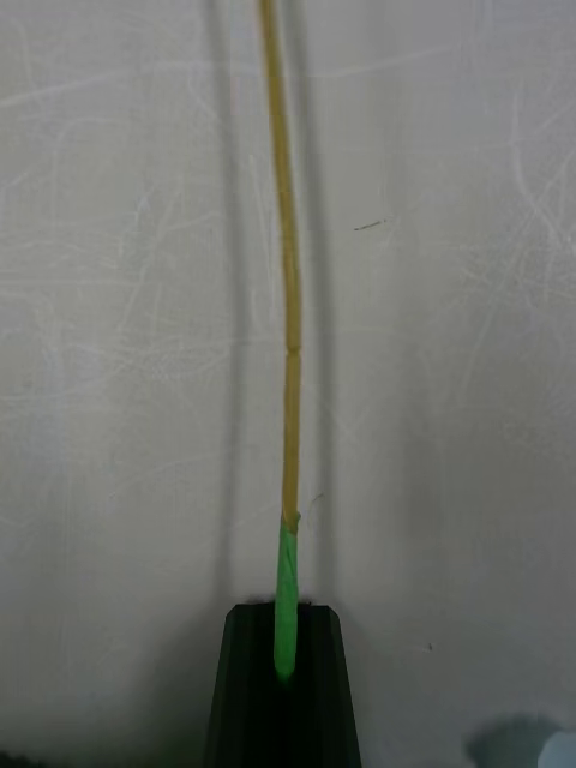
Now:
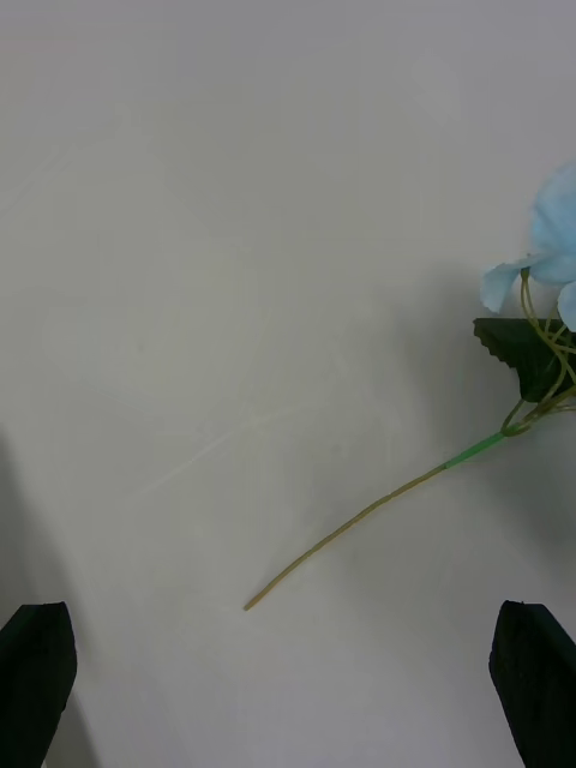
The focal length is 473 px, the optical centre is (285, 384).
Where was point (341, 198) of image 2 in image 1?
out of view
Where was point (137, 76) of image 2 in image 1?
out of view
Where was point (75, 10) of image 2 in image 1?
out of view
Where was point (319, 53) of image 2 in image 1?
out of view
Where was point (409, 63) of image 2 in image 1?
out of view
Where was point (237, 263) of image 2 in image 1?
out of view
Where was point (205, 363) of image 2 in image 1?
out of view
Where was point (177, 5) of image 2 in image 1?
out of view
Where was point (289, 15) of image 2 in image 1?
out of view
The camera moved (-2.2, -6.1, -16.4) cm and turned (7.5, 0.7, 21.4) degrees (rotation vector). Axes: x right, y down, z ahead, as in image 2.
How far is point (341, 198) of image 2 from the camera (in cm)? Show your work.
Match in image 1: out of view, so can't triangulate
Depth by eye ≈ 27.1 cm
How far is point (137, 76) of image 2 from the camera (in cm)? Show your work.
Match in image 1: out of view, so can't triangulate
Depth by eye ≈ 27.1 cm
